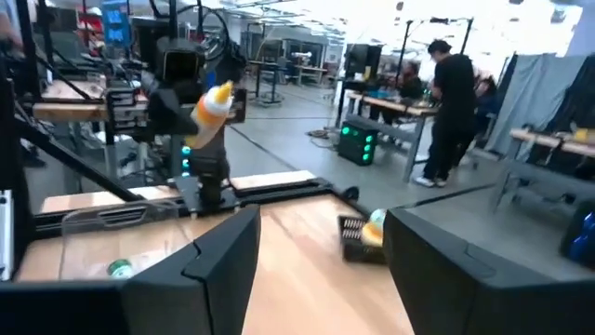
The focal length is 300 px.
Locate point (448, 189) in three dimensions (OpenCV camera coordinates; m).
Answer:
(1.701, 0.267, 3.357)

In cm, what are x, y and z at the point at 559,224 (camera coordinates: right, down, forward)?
(250.9, 56.6, 285.6)

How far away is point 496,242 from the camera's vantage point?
7.926 ft

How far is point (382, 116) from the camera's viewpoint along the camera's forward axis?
12.478ft

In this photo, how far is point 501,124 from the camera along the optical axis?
4.364 meters

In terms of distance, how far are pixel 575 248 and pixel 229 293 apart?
3132mm

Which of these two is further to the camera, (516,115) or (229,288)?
(516,115)

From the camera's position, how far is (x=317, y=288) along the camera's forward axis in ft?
1.771

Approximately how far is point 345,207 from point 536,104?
14.742 feet

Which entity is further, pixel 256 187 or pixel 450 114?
pixel 450 114

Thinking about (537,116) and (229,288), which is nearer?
(229,288)

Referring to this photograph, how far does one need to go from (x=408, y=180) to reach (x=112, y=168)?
9.714 feet

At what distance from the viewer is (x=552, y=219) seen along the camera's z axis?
2950 millimetres

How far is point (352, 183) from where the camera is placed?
3.193m

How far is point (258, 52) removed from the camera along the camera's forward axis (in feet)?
18.574

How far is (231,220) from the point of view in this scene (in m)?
0.090

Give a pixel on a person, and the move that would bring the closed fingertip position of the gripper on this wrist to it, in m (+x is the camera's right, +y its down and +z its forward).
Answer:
[456,102], offset (1.478, -0.596, 2.672)
